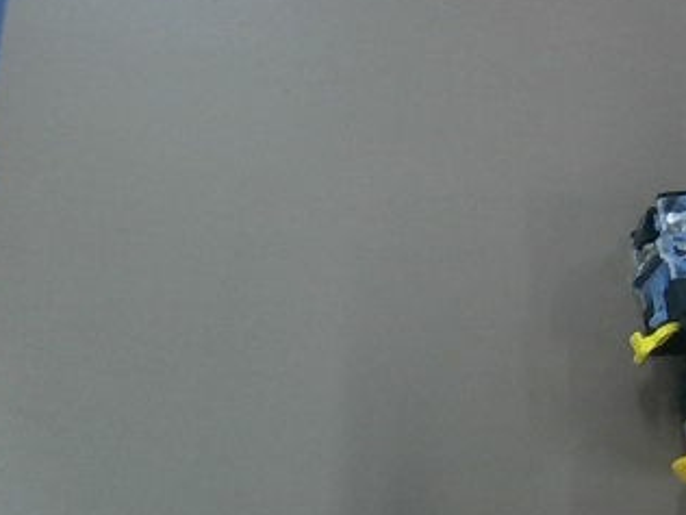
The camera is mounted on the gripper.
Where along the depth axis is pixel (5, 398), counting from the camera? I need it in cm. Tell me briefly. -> The estimated depth of pixel (5, 398) from the camera is 28.2 cm.
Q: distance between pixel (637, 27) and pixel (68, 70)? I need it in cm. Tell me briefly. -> Straight-line distance, pixel (637, 27) to pixel (68, 70): 17.4 cm.
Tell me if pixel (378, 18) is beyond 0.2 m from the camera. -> Yes
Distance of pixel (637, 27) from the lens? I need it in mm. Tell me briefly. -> Along the camera's viewing axis, pixel (637, 27) is 320 mm out.
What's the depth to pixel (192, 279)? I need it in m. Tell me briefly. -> The camera is separated from pixel (192, 279) by 0.293 m.
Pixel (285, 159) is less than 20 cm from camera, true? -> No
